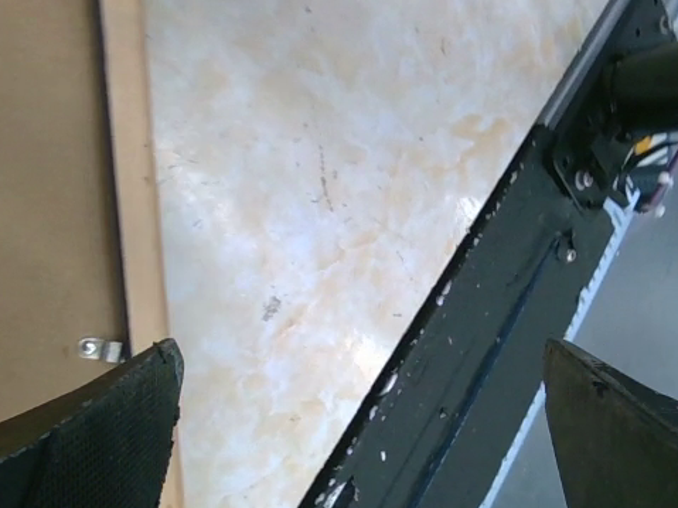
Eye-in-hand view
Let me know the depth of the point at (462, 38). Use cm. 36.0 centimeters
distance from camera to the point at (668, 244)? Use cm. 52.0 centimeters
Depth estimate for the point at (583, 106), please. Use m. 0.422 meters
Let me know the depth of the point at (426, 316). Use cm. 35.1 centimeters
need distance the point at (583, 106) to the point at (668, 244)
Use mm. 179 millimeters
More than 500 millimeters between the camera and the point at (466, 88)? No
